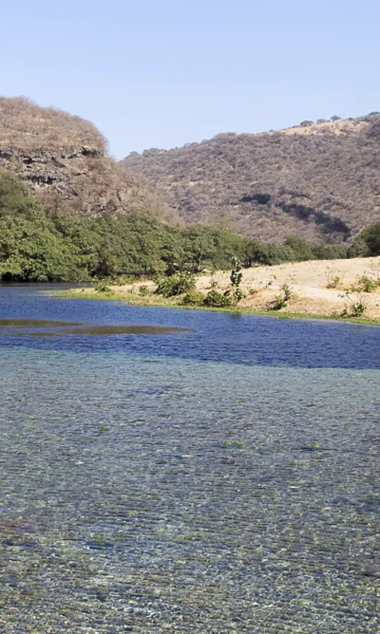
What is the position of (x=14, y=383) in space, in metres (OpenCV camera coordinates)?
(-4.52, 1.73, 18.77)

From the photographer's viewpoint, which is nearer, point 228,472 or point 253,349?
point 228,472

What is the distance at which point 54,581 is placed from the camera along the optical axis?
777 cm

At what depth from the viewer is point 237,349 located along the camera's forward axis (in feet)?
89.2

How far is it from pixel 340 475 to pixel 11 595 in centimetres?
605

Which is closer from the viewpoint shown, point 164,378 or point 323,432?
point 323,432

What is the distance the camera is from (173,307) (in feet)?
162

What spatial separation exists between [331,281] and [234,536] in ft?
147

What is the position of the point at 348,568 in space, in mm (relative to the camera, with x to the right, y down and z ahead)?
(1809, 2864, 8289)

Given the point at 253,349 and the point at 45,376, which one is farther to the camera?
the point at 253,349

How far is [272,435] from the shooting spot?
14258 mm

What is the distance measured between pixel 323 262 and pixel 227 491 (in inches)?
2167

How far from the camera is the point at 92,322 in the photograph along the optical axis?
1473 inches

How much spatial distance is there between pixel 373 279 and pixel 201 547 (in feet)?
146

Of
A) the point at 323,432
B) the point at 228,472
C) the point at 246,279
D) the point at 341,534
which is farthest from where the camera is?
the point at 246,279

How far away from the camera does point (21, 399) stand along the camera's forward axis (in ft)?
55.1

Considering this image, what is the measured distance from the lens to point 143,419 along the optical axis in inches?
603

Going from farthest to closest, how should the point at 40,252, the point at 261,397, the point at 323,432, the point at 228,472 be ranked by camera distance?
the point at 40,252
the point at 261,397
the point at 323,432
the point at 228,472

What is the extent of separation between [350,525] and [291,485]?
5.78 feet

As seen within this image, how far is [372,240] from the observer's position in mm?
78562

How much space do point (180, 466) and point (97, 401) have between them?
5.32 metres

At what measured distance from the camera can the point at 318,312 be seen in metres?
43.2

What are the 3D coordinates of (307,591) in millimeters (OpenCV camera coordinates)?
(1250, 2914, 7730)
